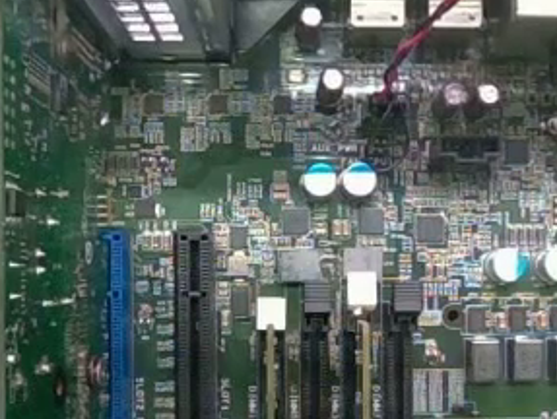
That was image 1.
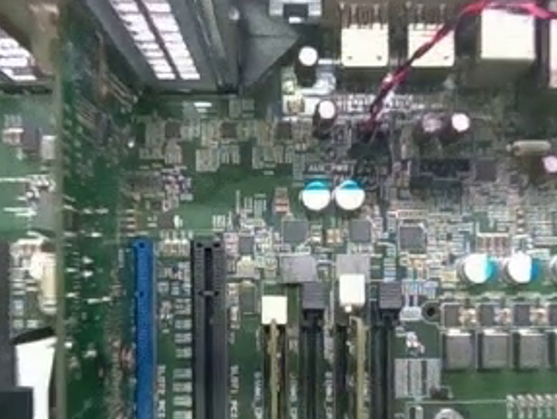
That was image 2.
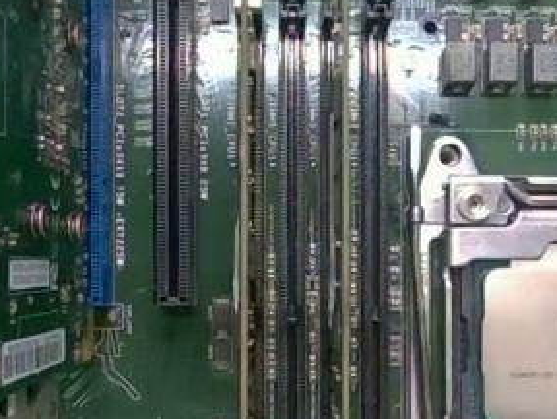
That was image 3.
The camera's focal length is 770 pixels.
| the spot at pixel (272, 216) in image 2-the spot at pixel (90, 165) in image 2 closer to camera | spot at pixel (90, 165) in image 2 |
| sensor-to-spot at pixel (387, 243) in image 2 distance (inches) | 8.7 |
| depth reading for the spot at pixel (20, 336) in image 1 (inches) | 4.9 |
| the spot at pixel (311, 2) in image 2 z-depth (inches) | 8.0 |
